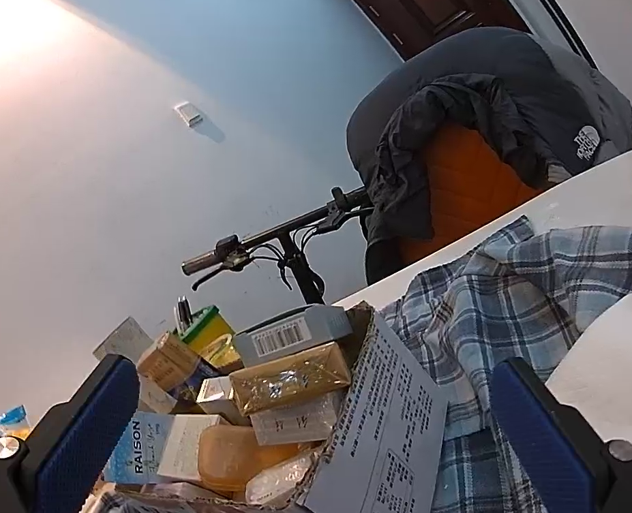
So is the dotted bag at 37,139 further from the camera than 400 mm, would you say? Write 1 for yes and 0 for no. dotted bag not visible
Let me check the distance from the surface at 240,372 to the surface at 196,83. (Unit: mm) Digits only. 1582
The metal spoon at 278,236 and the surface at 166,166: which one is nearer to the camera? not in the image
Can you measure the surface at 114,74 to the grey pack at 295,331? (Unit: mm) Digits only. 1417
